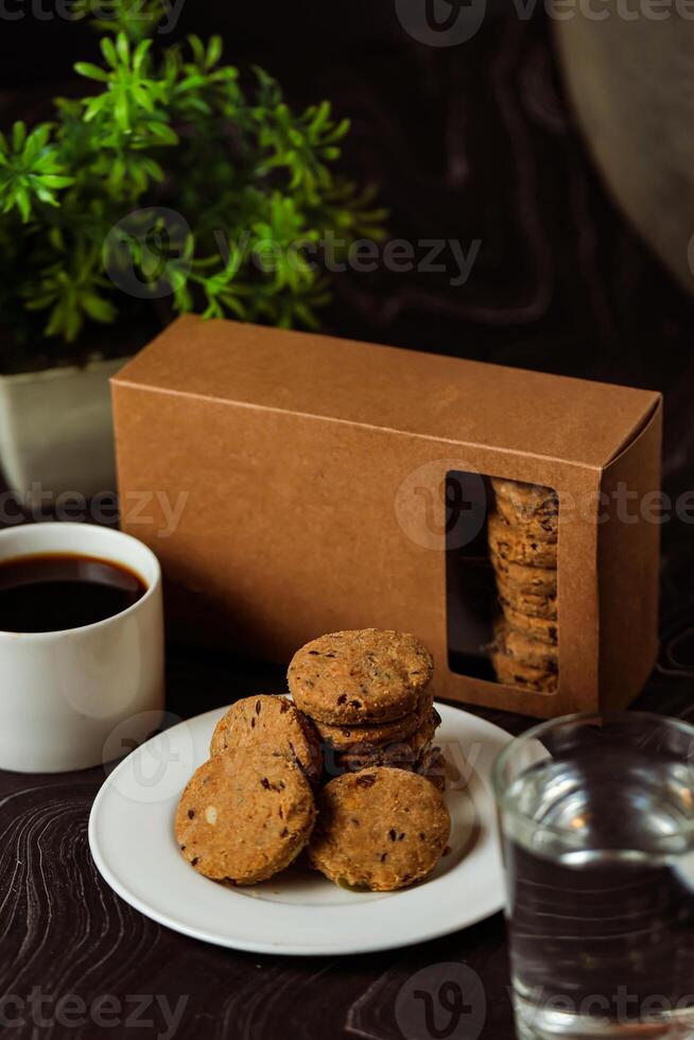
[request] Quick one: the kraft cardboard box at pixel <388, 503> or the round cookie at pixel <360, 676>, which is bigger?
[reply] The kraft cardboard box.
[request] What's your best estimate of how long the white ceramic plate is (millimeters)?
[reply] 150 mm.
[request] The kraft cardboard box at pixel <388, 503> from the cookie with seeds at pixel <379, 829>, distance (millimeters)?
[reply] 160 mm.
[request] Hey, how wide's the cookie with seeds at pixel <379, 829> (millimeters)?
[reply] 53 mm.
